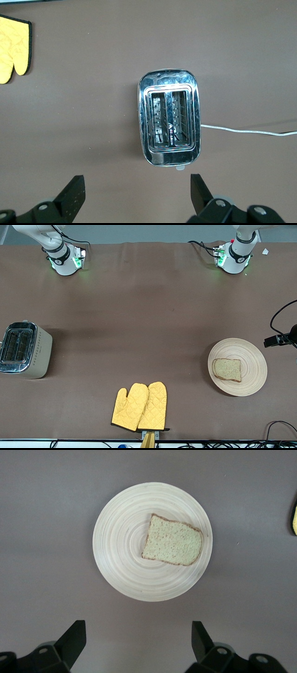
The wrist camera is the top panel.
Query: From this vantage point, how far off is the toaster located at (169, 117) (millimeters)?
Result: 452mm
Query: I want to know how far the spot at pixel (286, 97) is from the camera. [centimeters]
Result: 62.3cm
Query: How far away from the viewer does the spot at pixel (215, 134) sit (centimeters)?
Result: 63.5cm
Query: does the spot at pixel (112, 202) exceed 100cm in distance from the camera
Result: no
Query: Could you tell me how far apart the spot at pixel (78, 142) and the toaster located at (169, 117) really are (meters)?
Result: 0.370m
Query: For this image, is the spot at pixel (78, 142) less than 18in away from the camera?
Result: no
